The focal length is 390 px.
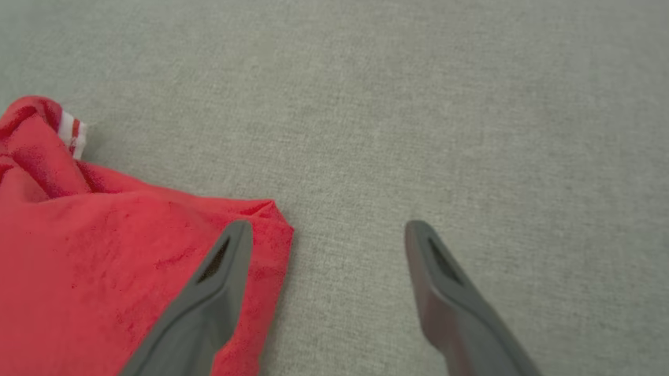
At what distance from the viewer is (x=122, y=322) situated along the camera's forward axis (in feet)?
0.471

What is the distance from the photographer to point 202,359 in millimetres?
70

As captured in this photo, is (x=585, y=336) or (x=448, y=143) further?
(x=448, y=143)

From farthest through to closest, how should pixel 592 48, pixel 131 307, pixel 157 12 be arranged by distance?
pixel 157 12 > pixel 592 48 > pixel 131 307

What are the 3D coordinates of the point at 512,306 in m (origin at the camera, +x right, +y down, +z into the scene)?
(0.082, 0.055, 0.177)

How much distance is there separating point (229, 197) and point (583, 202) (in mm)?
189

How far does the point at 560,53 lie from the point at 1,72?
426 mm

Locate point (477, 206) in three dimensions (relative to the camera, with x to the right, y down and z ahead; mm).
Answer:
(74, 10, 203)

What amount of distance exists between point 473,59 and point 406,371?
0.203m

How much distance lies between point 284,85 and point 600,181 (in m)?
0.195

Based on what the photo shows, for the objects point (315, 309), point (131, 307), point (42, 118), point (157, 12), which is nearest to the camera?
point (131, 307)

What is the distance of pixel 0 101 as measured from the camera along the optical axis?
11.20 inches

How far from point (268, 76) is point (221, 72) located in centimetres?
3.6

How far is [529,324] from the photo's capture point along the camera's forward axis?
17.3 cm

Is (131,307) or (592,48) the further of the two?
(592,48)

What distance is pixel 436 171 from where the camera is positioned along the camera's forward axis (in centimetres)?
21.6

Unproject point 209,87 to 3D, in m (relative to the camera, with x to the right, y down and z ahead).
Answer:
(-0.087, -0.070, 0.269)

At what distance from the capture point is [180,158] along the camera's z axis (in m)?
0.235

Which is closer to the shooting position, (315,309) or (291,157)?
(315,309)

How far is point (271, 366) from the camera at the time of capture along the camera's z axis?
17.4cm

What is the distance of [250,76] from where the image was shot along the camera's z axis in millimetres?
271

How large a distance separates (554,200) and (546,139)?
4.1 cm

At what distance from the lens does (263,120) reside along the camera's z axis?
0.811 ft
